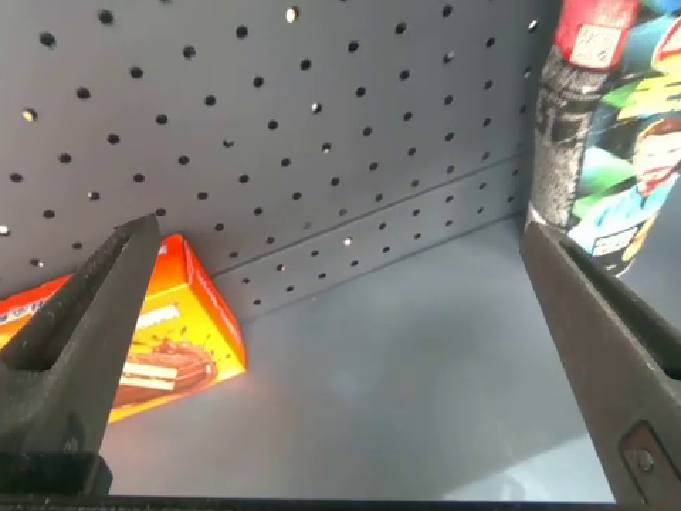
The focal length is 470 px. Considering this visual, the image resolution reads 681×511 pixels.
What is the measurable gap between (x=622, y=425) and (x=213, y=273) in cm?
24.8

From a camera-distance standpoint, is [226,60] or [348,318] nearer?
[226,60]

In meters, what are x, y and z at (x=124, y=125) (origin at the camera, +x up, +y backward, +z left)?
(0.062, -0.213, 0.102)

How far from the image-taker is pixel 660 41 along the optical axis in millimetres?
203

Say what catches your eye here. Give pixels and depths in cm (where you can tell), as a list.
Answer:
- chip can [616, 129]: 23.7 cm
- orange box [141, 335]

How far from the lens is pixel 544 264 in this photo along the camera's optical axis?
12.1 cm

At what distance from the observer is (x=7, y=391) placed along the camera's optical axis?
70 mm

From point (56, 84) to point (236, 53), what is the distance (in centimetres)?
7.9

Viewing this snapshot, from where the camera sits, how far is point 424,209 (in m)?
0.326

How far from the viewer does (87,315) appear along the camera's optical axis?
86 millimetres

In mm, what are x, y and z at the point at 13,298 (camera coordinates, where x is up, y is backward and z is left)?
(-25, -250, 187)

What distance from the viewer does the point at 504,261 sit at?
34.0cm

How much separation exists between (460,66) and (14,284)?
0.914ft

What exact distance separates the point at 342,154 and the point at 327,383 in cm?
14.6

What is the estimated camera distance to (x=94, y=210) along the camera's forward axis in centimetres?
23.8

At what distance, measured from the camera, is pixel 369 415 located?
28.4cm

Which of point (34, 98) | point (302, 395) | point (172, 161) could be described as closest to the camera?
point (34, 98)
